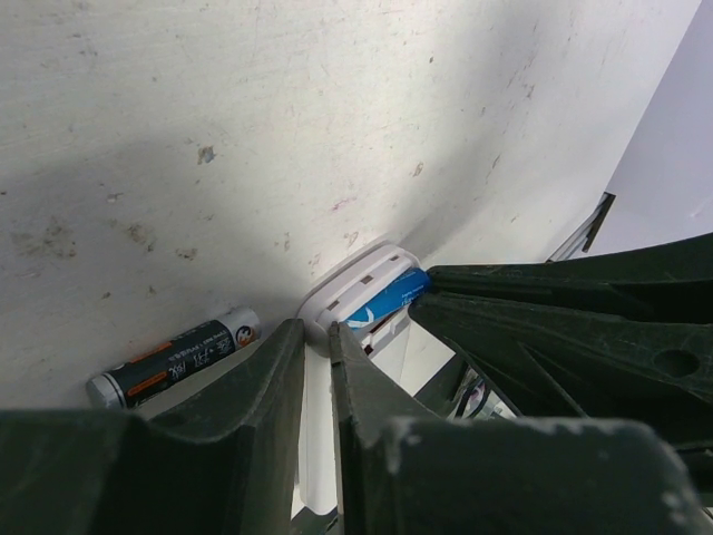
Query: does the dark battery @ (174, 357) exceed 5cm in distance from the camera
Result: yes
